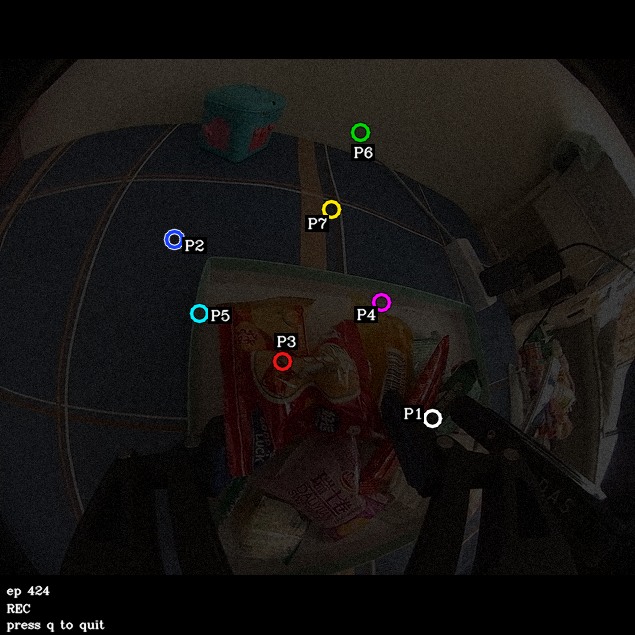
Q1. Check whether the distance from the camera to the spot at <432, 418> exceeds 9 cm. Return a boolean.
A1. true

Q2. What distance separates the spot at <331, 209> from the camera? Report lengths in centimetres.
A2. 24.5 cm

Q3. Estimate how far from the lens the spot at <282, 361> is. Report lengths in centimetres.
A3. 9.5 cm

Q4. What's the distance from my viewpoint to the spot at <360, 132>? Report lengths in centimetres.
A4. 28.8 cm

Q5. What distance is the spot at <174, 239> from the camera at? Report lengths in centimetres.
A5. 16.8 cm

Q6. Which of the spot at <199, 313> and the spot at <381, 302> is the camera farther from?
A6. the spot at <381, 302>

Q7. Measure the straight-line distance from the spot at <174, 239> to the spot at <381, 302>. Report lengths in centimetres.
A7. 19.9 cm

